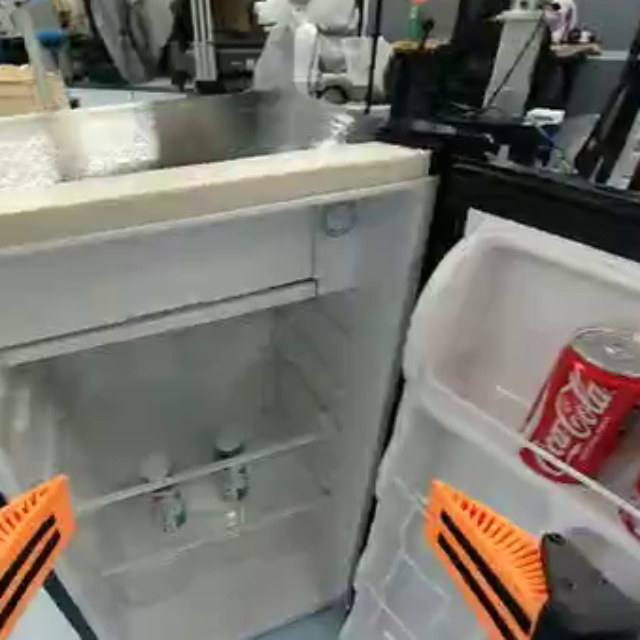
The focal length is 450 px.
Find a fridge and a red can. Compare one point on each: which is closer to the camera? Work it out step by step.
Fridge: pixel (29, 304), depth ≈ 36.5 cm
Red can: pixel (610, 370), depth ≈ 26.1 cm
Compare the depths: 26.1 < 36.5
Answer: red can
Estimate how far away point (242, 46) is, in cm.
512.9
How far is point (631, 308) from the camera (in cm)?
28.6
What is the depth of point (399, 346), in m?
0.430
